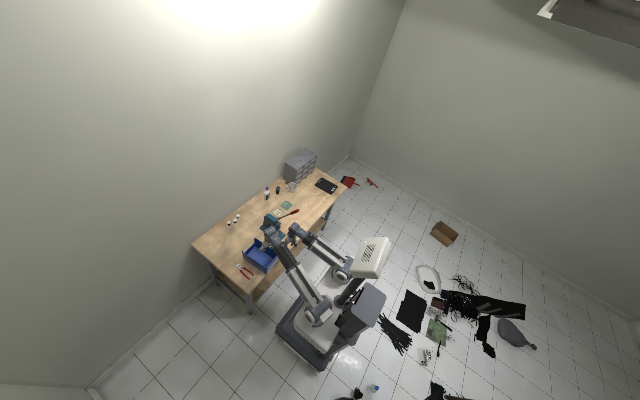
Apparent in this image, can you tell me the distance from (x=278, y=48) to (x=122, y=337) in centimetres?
239.3

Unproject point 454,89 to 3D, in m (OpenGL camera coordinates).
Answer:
(1.703, 1.399, -2.903)

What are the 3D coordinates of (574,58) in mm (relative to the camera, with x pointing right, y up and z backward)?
(2482, 1380, -2236)

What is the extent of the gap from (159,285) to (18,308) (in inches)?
30.66

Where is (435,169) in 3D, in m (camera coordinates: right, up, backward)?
(1.816, 0.480, -3.605)

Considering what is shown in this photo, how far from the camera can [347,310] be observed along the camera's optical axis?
1.41 m

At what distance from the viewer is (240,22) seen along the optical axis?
116.1cm

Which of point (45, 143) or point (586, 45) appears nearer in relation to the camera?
point (45, 143)

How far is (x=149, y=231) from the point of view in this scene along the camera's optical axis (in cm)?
141.1

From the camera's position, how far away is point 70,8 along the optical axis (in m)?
0.69

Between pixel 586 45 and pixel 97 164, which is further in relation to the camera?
pixel 586 45

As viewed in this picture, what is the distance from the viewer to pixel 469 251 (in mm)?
3508

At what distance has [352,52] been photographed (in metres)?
2.30

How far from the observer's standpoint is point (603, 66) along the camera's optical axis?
7.108 ft

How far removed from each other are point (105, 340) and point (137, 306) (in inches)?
10.59

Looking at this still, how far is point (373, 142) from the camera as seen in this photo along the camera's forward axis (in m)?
3.95

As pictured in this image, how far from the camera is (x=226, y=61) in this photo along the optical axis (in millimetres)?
1215

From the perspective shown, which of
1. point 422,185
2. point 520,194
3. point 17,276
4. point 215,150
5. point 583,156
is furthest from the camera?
point 422,185

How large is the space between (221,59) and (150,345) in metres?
2.40

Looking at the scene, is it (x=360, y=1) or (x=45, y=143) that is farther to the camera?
(x=360, y=1)

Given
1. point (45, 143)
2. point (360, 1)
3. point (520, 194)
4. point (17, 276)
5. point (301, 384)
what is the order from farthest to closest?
point (520, 194) > point (301, 384) > point (360, 1) > point (17, 276) > point (45, 143)

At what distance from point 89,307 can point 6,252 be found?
0.65m

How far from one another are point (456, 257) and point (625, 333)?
7.787 feet
